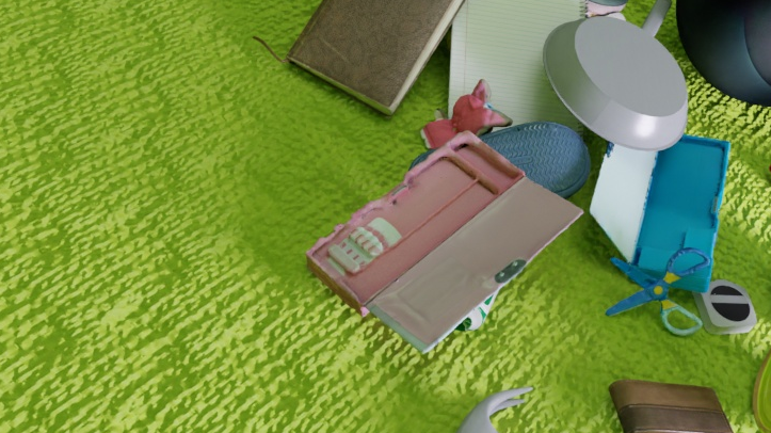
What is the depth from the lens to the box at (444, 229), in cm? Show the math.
Opposite edges: (358, 311), (522, 171)
True span across the view ≈ 21.6 cm
Span in the image = √((522 − 358)² + (311 − 171)²) = 216 px
Focal length ≈ 980 px
Depth = focal length × true span / span in the image = 980 × 21.6 / 216 = 98.0 cm
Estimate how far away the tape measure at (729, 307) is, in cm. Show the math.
Opposite edges: (697, 308), (754, 308)
True span across the view ≈ 6.4 cm
Span in the image = 754 − 697 = 57 px
Depth = focal length × true span / span in the image = 980 × 6.4 / 57 = 110.0 cm
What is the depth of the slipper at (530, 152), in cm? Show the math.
Opposite edges: (489, 131), (569, 197)
True span across the view ≈ 11.7 cm
Span in the image = √((569 − 489)² + (197 − 131)²) = 104 px
Depth = focal length × true span / span in the image = 980 × 11.7 / 104 = 110.2 cm
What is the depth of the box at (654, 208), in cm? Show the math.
Opposite edges: (685, 134), (686, 291)
True span across the view ≈ 18.5 cm
Span in the image = √((686 − 685)² + (291 − 134)²) = 157 px
Depth = focal length × true span / span in the image = 980 × 18.5 / 157 = 115.5 cm
